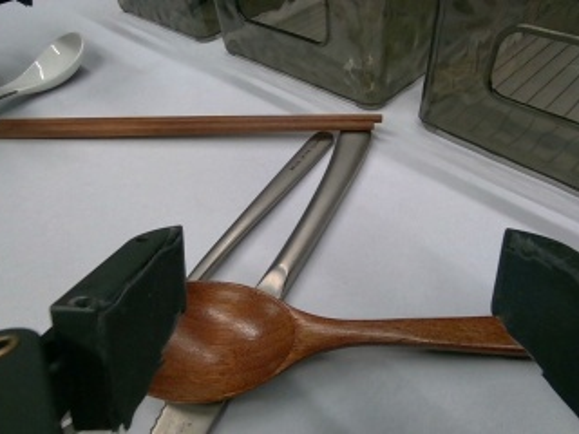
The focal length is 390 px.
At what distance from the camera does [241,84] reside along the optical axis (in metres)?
0.272

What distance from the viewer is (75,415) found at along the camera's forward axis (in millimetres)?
62

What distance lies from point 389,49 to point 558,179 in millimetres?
106

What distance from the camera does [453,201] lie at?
0.577ft

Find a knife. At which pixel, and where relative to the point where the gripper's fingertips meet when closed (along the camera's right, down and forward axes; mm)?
(321, 212), offset (2, -9, 63)

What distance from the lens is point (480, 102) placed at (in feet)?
0.589

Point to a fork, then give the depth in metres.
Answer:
(266, 208), 0.184 metres

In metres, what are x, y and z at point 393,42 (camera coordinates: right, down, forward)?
(0.056, -0.094, 0.210)

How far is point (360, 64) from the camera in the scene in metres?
0.215

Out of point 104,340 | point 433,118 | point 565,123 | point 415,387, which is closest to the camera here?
point 104,340

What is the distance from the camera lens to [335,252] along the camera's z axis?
6.55 inches

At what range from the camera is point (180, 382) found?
12.0cm

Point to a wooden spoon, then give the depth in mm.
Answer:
(234, 340), 126 mm

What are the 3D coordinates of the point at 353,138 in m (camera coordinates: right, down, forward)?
(0.034, -0.042, 0.207)

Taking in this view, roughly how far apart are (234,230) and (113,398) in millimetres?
115

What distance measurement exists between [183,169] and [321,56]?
105 millimetres

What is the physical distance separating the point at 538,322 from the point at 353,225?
0.100 metres

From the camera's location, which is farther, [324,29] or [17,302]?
[324,29]

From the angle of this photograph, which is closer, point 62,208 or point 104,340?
point 104,340

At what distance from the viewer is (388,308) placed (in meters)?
0.145
